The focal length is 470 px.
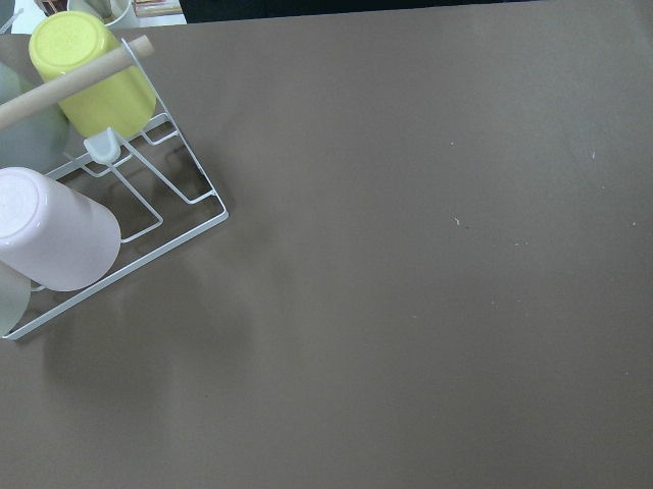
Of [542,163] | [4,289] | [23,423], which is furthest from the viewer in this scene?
[542,163]

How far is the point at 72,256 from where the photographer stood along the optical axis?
33.0 centimetres

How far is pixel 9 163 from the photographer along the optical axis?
0.370 m

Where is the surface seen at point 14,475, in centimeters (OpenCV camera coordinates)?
(-26.2, 19.1, 39.4)

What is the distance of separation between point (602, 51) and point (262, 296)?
1.522 feet

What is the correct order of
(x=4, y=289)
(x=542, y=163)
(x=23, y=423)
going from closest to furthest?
1. (x=4, y=289)
2. (x=23, y=423)
3. (x=542, y=163)

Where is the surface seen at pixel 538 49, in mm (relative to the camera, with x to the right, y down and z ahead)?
(236, -222, 530)

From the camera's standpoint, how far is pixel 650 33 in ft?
1.768

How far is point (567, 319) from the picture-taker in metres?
0.439

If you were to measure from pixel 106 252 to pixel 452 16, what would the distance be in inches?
17.68

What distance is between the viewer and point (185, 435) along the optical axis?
40.5 centimetres

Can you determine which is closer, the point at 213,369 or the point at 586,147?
the point at 213,369

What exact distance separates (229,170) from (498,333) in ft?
0.996

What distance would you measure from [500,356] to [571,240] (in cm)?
13.7

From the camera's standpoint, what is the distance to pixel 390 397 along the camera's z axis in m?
0.416

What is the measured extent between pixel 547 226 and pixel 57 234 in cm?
42.3

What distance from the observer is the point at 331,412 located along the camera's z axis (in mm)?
412

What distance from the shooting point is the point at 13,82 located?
0.344 m

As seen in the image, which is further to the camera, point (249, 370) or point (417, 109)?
point (417, 109)

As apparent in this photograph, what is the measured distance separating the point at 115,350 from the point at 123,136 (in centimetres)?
19.0

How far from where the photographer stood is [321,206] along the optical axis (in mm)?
470

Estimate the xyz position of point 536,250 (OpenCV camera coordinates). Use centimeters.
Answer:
(20.2, 0.3, 45.9)

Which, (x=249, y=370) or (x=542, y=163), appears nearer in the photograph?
(x=249, y=370)
